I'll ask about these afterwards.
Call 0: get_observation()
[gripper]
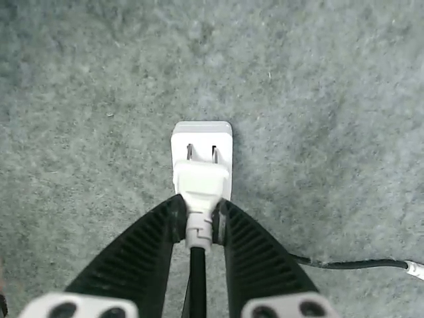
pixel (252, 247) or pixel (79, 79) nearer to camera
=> pixel (252, 247)
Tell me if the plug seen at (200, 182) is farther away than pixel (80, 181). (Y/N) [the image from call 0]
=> N
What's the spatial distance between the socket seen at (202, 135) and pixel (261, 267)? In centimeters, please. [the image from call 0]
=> 6.6 cm
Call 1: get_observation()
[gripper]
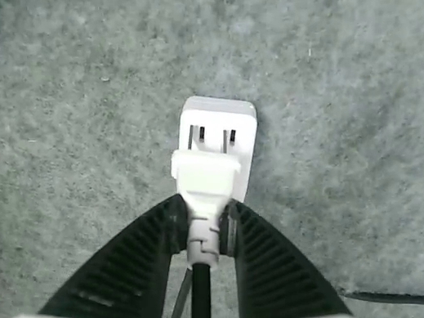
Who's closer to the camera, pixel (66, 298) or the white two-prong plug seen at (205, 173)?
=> pixel (66, 298)
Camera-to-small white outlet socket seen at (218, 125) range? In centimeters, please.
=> 13.6 cm
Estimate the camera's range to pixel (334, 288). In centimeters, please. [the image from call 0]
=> 21.4 cm
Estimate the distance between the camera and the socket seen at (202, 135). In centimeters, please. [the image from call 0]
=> 13.6 cm
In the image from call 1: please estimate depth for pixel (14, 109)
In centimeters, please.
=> 16.5 cm
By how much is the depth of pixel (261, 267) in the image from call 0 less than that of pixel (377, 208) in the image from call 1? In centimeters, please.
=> 8.2 cm
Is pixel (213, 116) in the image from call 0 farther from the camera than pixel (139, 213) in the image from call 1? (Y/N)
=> N
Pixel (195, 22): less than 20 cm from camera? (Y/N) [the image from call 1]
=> Y
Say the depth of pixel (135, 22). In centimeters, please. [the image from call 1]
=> 14.3 cm
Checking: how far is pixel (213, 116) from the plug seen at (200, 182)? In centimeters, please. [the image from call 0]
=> 4.1 cm
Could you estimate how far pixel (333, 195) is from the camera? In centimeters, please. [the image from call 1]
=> 17.3 cm
